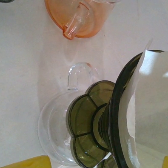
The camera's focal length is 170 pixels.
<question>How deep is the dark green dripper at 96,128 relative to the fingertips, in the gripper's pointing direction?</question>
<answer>0.065 metres</answer>
